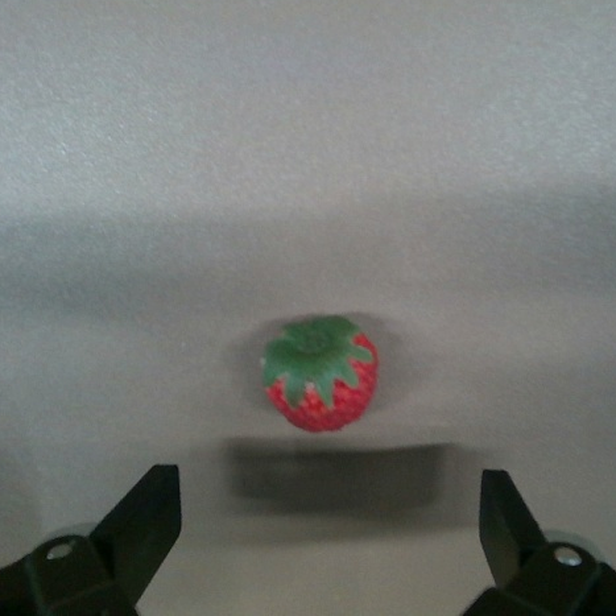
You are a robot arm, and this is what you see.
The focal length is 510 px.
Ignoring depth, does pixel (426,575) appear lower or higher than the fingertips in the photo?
lower
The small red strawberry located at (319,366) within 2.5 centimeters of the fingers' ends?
no
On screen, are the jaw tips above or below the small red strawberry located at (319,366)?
below
